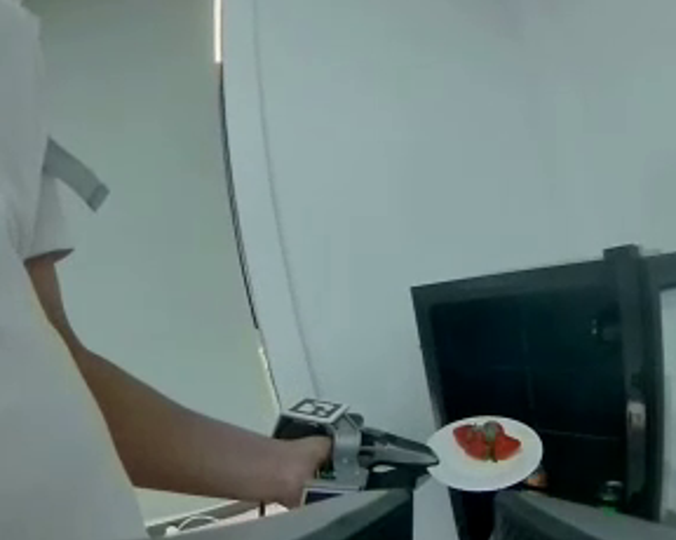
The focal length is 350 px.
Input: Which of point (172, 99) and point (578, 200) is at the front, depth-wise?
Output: Point (578, 200) sits closer.
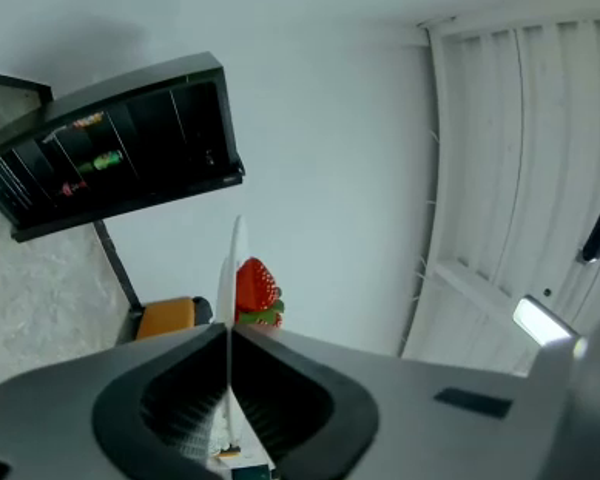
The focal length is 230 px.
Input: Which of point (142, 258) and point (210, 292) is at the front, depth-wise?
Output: Point (142, 258) sits closer.
